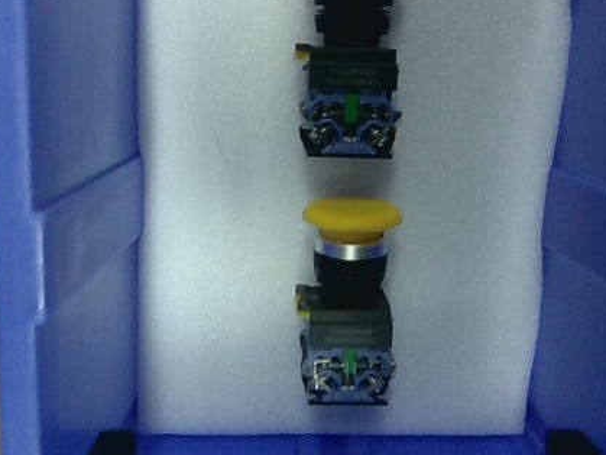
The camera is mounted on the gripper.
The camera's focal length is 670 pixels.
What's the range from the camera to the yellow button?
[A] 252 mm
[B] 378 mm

A

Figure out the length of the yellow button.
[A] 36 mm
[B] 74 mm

A

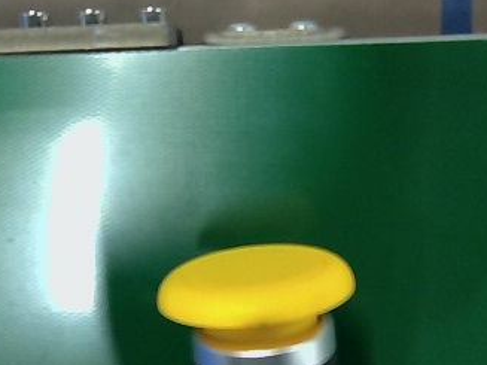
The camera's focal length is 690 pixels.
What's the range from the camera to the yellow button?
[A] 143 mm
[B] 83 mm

A

